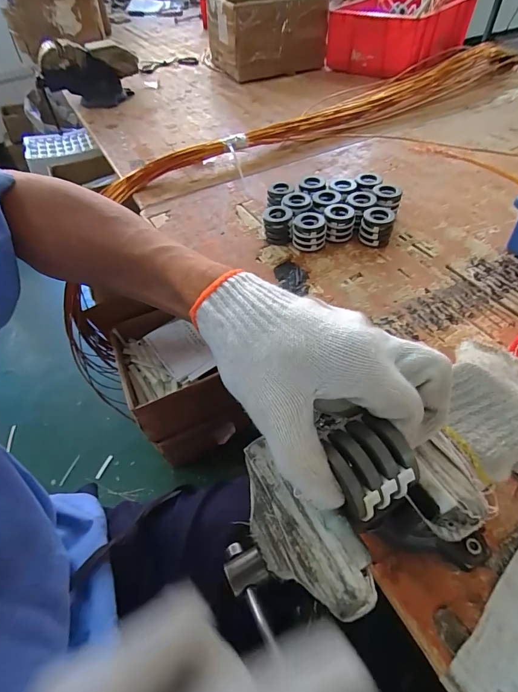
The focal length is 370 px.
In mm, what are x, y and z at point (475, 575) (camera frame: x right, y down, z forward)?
(171, 182, 295)

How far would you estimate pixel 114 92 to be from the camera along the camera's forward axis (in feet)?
3.81

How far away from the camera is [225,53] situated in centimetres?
124.9

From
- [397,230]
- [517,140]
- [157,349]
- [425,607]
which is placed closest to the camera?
[425,607]

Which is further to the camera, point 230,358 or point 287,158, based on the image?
point 287,158

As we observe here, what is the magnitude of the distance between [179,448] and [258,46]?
1.31m

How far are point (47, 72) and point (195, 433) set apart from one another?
1182 millimetres

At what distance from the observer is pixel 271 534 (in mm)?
217

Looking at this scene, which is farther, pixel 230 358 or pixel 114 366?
pixel 114 366

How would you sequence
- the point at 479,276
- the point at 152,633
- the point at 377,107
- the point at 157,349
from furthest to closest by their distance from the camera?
the point at 157,349 → the point at 377,107 → the point at 479,276 → the point at 152,633

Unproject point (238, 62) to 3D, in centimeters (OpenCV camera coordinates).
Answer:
(-7.0, -94.4, 121.9)

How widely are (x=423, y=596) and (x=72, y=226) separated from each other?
15.43 inches

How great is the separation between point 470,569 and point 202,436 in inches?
34.75

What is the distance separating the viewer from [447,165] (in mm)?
754

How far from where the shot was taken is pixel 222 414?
1078 millimetres

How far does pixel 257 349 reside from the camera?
0.653 feet

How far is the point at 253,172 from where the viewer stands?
0.80 metres

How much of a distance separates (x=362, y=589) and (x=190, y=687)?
90 mm

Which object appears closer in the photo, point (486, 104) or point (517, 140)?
point (517, 140)

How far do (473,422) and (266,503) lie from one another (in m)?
0.15

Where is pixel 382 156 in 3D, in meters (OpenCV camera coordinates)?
(0.262, -0.404, 0.788)

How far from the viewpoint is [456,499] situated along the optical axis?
0.686 ft

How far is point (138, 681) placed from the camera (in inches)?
6.41
